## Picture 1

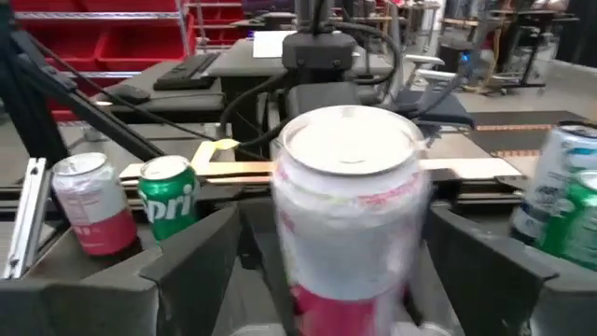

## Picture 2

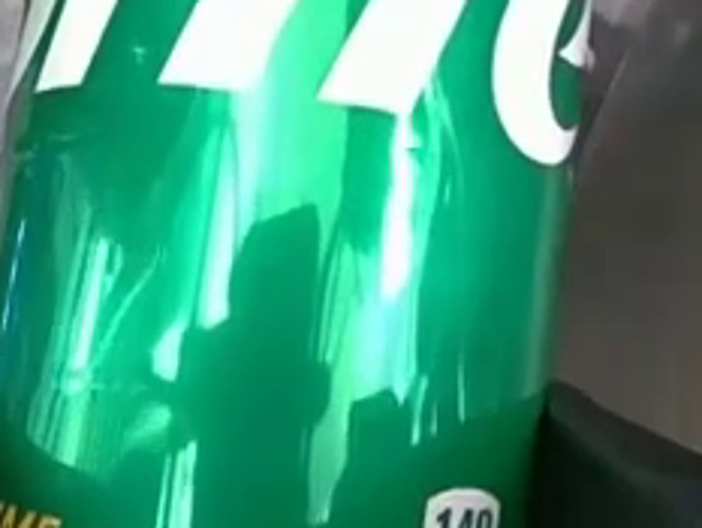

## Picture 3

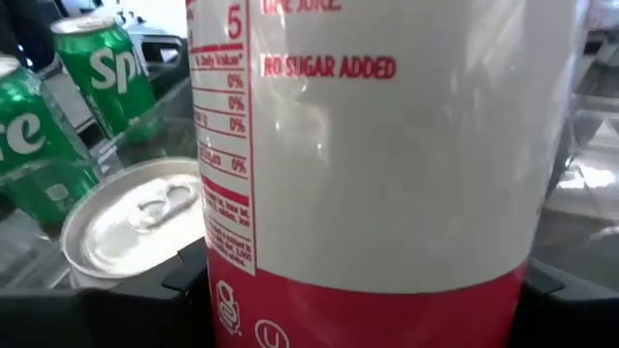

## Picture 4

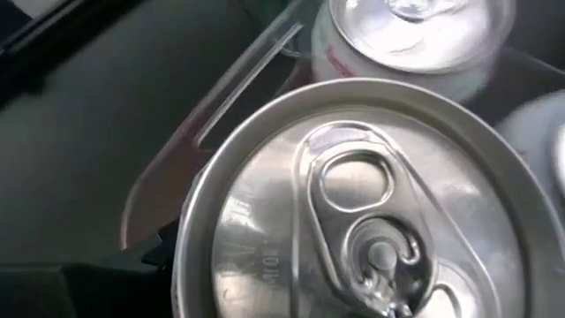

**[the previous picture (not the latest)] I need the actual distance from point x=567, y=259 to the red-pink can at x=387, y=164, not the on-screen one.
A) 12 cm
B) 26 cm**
B) 26 cm

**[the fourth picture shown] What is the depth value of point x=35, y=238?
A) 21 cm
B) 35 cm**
A) 21 cm

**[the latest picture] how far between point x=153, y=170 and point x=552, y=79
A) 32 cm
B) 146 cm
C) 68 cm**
A) 32 cm

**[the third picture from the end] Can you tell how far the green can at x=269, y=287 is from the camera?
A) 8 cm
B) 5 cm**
A) 8 cm

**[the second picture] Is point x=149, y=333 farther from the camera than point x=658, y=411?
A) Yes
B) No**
B) No

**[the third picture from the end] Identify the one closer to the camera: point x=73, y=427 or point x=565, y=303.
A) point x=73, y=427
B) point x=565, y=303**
A) point x=73, y=427

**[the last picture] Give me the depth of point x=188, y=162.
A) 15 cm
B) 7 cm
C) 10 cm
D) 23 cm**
D) 23 cm

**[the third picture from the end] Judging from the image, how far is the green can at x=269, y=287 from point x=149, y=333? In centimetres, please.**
1 cm

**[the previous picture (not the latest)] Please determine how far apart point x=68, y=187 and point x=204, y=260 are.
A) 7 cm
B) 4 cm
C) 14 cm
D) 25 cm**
D) 25 cm

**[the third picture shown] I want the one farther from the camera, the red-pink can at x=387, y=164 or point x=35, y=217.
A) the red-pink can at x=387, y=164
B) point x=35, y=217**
B) point x=35, y=217

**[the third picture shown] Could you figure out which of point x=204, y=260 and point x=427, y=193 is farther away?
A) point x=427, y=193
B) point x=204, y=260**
B) point x=204, y=260

